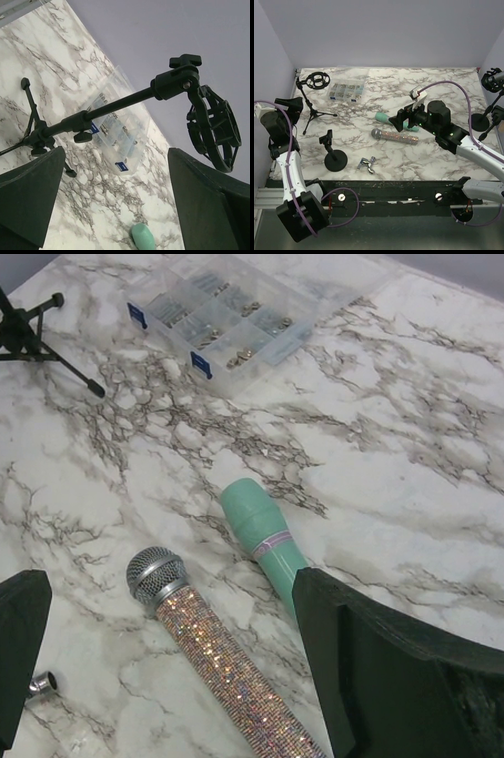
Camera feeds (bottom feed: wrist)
> how much do we shift the wrist sideways to center the fingers on the teal microphone at (266,540)
In inches, please.
right: 2.8
> Lateral offset, tool tip to the glitter microphone at (221,654) (inches)?
right: 1.2
> 3 inches forward along the gripper axis — would that still leave it short of the glitter microphone at (221,654)?
no
